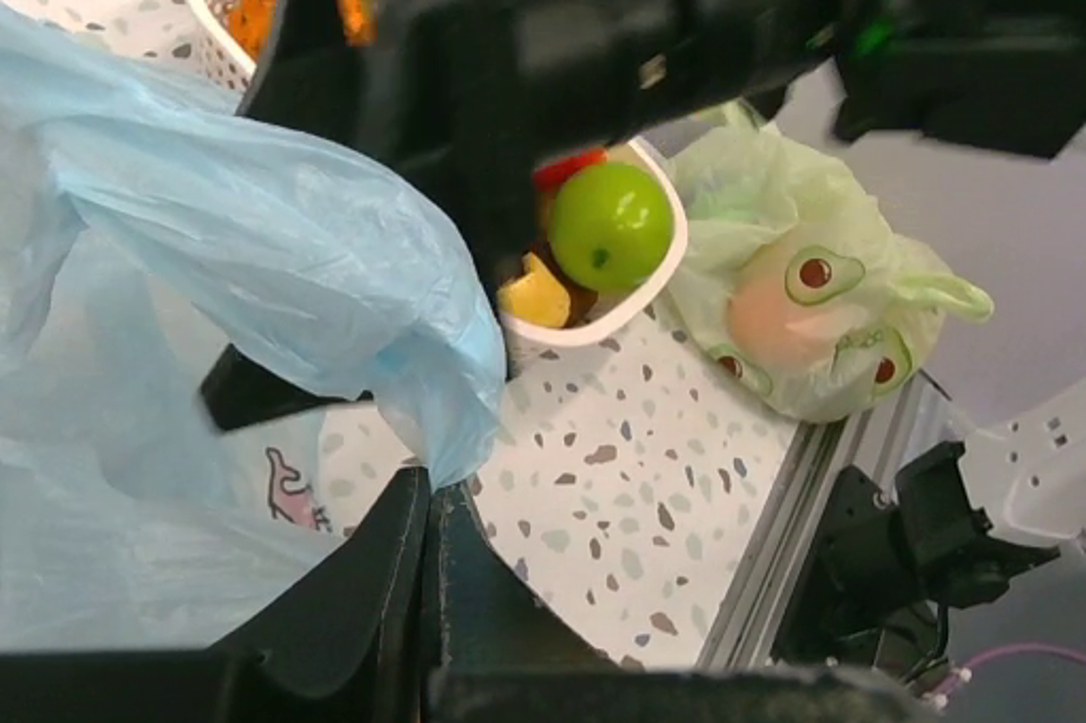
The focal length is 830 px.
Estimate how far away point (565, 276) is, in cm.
54.2
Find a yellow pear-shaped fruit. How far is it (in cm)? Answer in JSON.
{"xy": [535, 300], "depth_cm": 50.0}
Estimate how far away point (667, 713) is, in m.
0.033
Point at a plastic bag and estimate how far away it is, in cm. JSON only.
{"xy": [798, 291], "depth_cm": 61.9}
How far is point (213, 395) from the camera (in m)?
0.213
